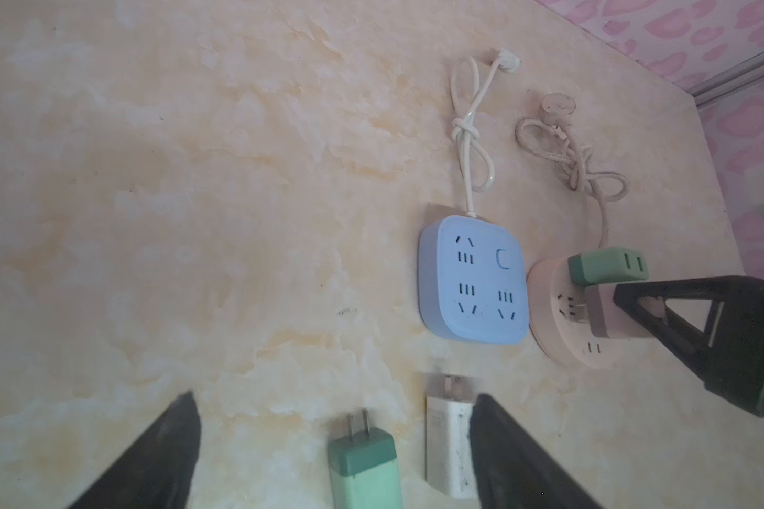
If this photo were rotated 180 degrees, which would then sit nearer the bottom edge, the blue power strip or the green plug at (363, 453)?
the blue power strip

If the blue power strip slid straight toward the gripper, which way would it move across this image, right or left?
left

